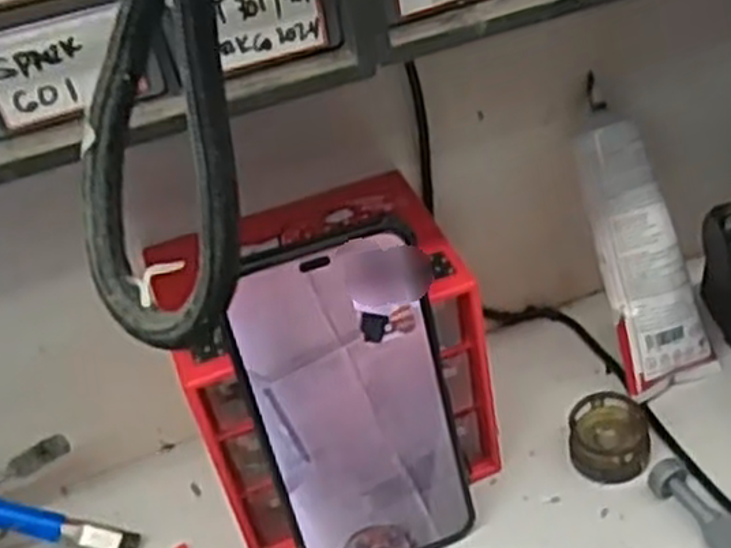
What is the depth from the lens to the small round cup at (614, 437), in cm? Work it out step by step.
Opposite edges: (609, 390), (609, 485)
Actual span across the view ≈ 4.5 cm
Apparent span = 485 - 390 = 95 px
Focal length ≈ 990 px
Distance from the camera = focal length · actual span / apparent span = 990 · 4.5 / 95 = 46.9 cm
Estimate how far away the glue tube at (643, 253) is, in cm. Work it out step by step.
Opposite edges: (588, 71), (676, 381)
Actual span across the view ≈ 16.2 cm
Apparent span = √((676 - 588)² + (381 - 71)²) = 322 px
Distance from the camera = focal length · actual span / apparent span = 990 · 16.2 / 322 = 49.8 cm
